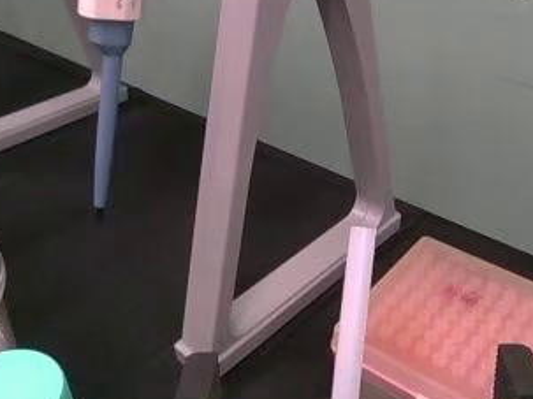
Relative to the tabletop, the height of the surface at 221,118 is 13.4 cm.
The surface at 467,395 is 5.1 cm above the tabletop.
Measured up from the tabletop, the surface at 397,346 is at 5.4 cm.
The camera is 28.4 cm above the tabletop.
